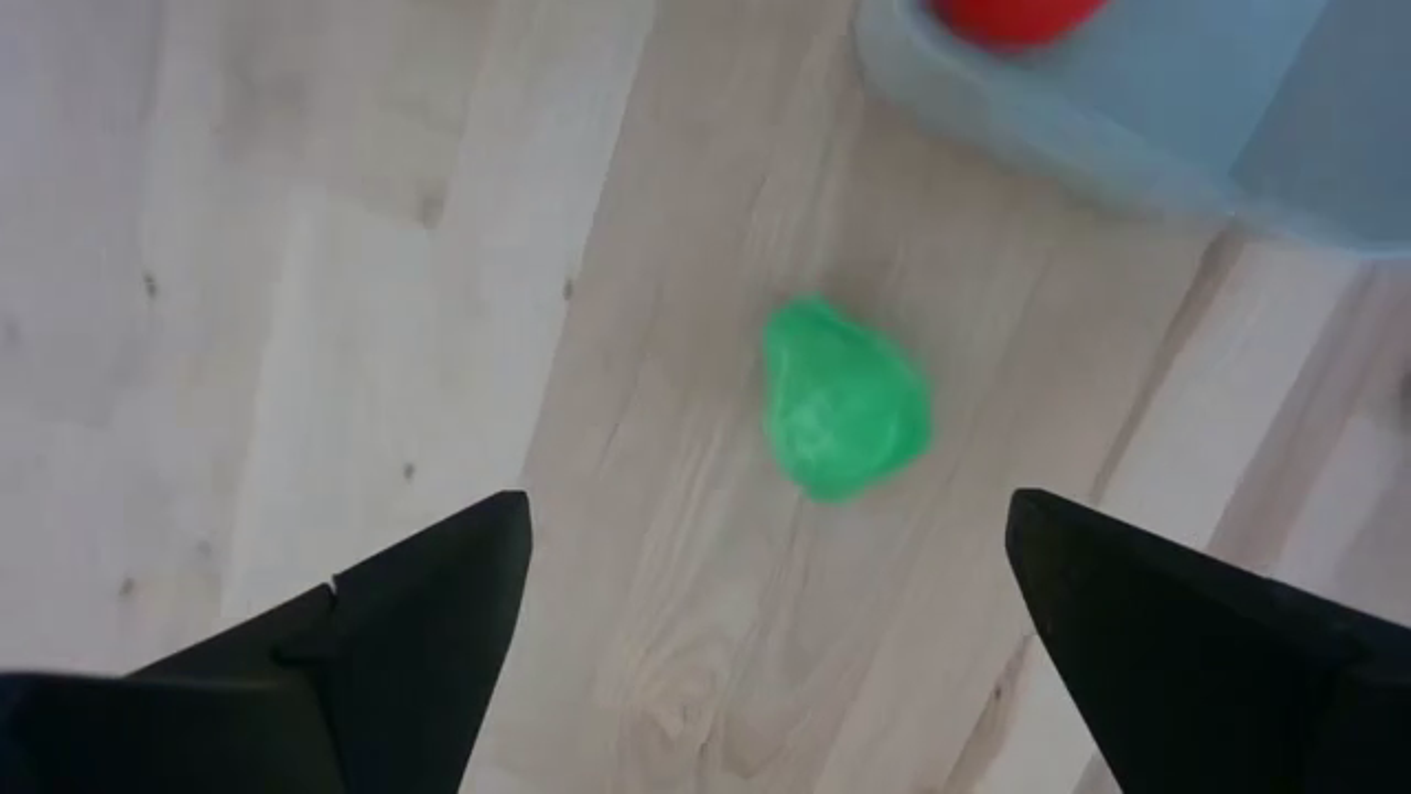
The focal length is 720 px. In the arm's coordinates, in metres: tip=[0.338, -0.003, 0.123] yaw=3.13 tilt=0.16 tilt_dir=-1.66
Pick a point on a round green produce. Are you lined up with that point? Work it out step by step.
Round green produce: at (849, 393)
Spot straight below the gripper: (739, 387)
Offset right in the image ≈ 0.028 m
Offset up in the image ≈ 0.005 m
Image right, in the arm's axes = (cos(yaw), sin(yaw)) = (cos(3.13), sin(3.13)) = (-1.000, 0.012)
Image up, in the arm's axes = (-sin(yaw), cos(yaw)) = (-0.012, -1.000)
Move = offset right × image right + offset up × image up = 0.028 × (-1.000, 0.012) + 0.005 × (-0.012, -1.000) = (-0.028, -0.005) m
Target = tip + move = (0.338, -0.003) + (-0.028, -0.005) = (0.310, -0.008) m
Distance to move = √((-0.028)² + (-0.005)²) = 0.028 m
Lined up (within 0.02 m)? 0.028 ≥ 0.02, so no
